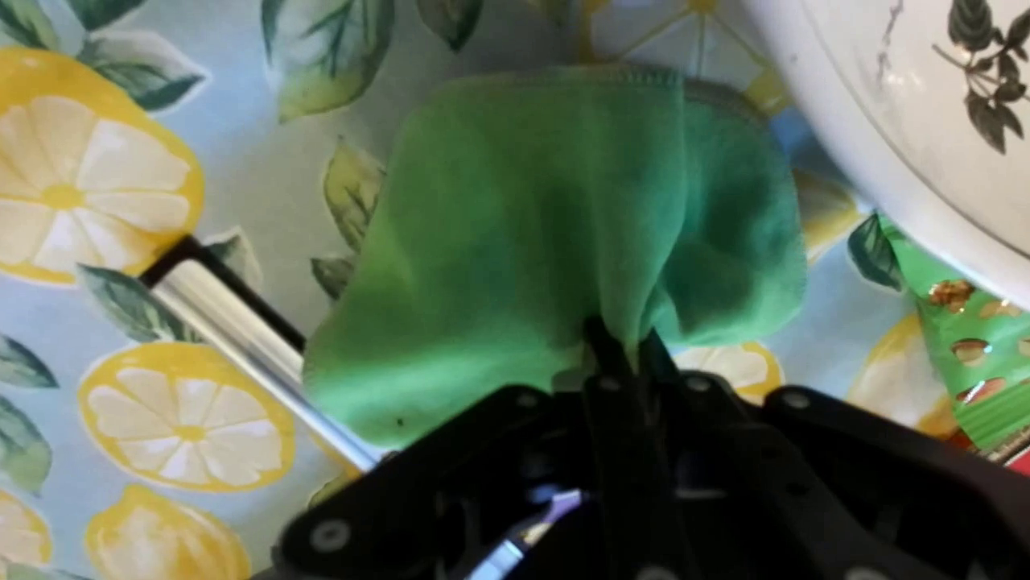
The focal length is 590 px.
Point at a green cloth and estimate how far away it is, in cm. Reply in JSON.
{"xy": [515, 242], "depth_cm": 15.9}
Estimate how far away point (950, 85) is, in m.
0.142
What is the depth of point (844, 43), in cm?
11.3
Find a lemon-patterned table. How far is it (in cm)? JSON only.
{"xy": [265, 162], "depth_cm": 17.4}
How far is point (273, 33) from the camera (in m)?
0.157
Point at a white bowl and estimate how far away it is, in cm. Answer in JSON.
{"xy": [902, 97], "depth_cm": 13.0}
